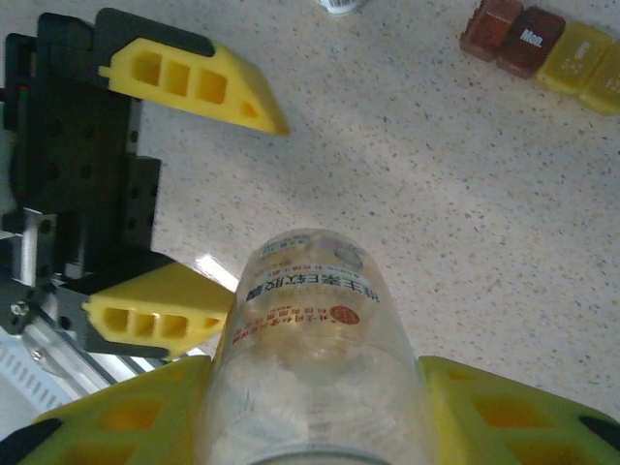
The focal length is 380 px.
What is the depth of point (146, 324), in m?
0.157
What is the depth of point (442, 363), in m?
0.085
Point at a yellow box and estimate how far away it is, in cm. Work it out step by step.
Pixel: (582, 46)
Endpoints: (555, 46), (592, 71)
Apparent span = √((592 - 555)² + (71 - 46)²) = 45 px
Physical span ≈ 2.8 cm
Distance from the camera = focal length · physical span / apparent span = 380 · 2.8 / 45 = 23.6 cm
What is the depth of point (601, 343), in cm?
26.3
